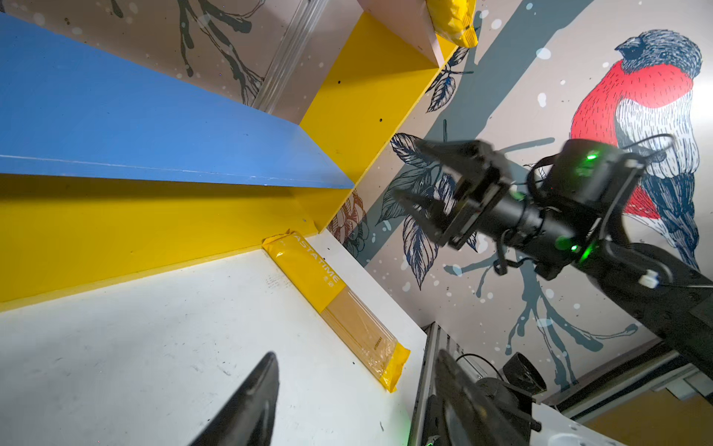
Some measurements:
From the lens, the white table near 135,348 is about 0.236 m away.
The distance from the camera to the yellow spaghetti pack near 335,308 is 0.417 m.
The straight-line distance between the yellow spaghetti pack near 335,308 and the shelf near 153,126 is 0.327 m.
